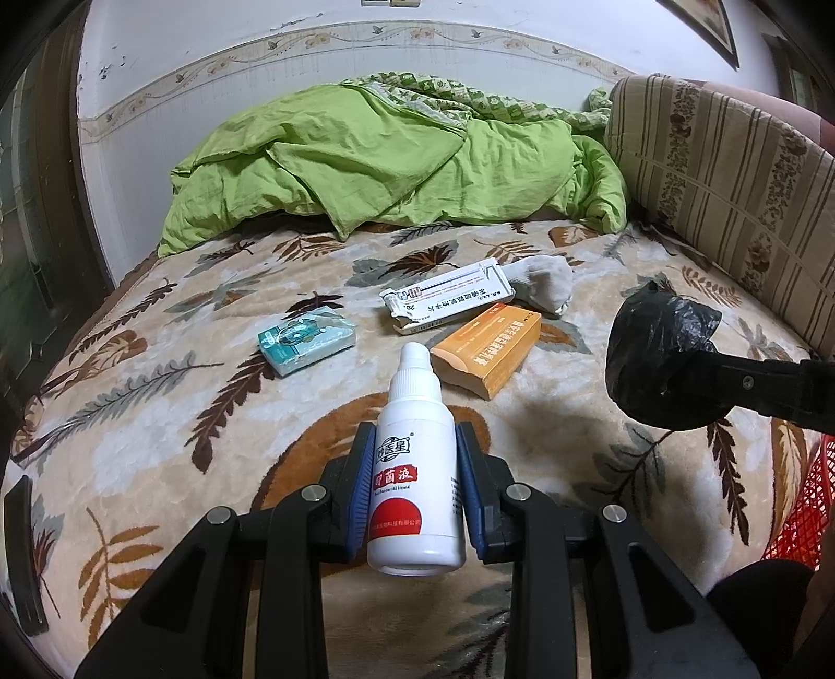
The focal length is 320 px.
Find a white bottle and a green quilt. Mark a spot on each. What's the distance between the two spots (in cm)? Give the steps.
White bottle: pixel (416, 526), depth ≈ 7.8 cm
Green quilt: pixel (407, 149), depth ≈ 52.6 cm
Gap across the image ≈ 42.4 cm
Depth gap = 52.6 - 7.8 = 44.8 cm
Straight-line distance = √(gap across the image² + depth gap²) = √(42.4² + 44.8²) = 61.7 cm
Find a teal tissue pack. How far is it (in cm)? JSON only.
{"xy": [314, 336], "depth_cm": 25.5}
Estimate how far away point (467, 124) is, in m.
0.604
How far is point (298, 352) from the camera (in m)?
0.240
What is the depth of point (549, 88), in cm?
73.5
